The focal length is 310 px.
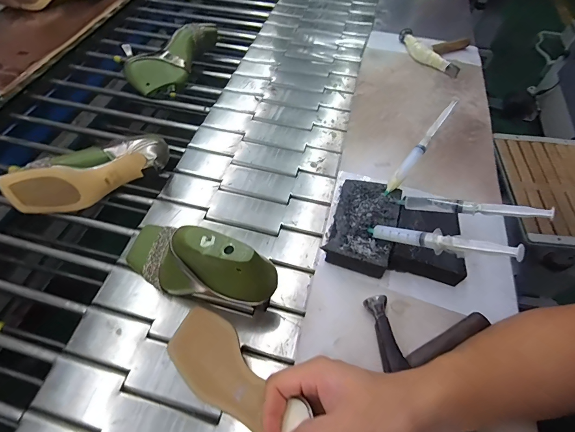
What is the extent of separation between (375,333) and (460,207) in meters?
0.187

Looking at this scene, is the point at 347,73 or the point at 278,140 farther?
the point at 347,73

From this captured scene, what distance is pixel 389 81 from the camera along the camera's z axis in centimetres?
63.5

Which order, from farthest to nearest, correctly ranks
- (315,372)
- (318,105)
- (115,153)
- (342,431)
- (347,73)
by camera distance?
(347,73) > (318,105) > (115,153) > (315,372) > (342,431)

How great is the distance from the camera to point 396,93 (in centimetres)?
61.1

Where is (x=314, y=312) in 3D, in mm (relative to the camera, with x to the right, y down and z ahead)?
(33, 118, 383)

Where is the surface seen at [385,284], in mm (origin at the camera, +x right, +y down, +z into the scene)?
(126, 88, 400)

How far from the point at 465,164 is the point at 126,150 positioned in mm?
559

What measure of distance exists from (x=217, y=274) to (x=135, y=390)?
0.596 feet

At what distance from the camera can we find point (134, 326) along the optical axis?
421 millimetres

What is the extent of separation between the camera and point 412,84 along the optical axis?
0.636 metres

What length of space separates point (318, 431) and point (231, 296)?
17.2cm

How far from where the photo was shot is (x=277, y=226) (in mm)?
507

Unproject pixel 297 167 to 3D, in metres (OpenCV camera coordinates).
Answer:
(0.019, -0.090, 0.577)

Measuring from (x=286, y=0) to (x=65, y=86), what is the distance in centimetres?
68.4

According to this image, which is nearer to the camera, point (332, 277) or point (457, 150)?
point (332, 277)

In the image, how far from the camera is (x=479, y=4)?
5.898 feet

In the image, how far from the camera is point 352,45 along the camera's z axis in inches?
32.20

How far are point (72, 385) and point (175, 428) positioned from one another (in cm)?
14.0

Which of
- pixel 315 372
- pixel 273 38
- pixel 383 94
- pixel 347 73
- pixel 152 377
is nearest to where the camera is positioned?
pixel 315 372

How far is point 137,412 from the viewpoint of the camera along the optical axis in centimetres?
36.8

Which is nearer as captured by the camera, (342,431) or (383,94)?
(342,431)

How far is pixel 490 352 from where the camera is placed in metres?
0.300
